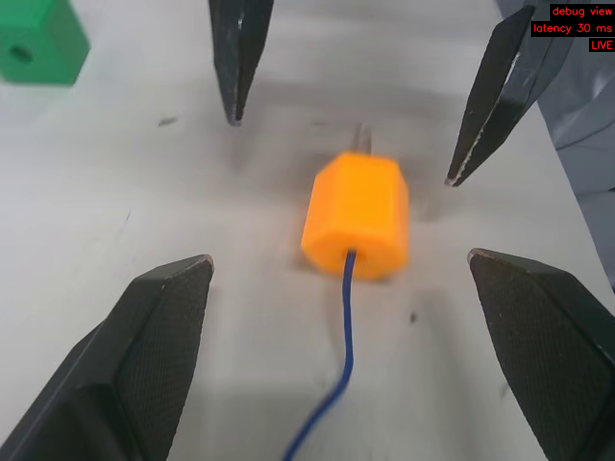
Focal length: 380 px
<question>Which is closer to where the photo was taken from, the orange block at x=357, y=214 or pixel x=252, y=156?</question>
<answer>The orange block at x=357, y=214.</answer>
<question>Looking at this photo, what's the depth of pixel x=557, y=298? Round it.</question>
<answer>7 centimetres.</answer>
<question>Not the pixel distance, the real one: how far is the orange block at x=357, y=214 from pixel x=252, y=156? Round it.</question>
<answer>6 centimetres.</answer>
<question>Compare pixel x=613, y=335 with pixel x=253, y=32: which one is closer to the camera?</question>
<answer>Pixel x=613, y=335.</answer>
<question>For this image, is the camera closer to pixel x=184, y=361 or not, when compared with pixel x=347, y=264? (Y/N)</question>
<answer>Y.</answer>
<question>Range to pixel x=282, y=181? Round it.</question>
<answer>14 centimetres.</answer>
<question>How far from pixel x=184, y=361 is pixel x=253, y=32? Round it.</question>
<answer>9 centimetres.</answer>
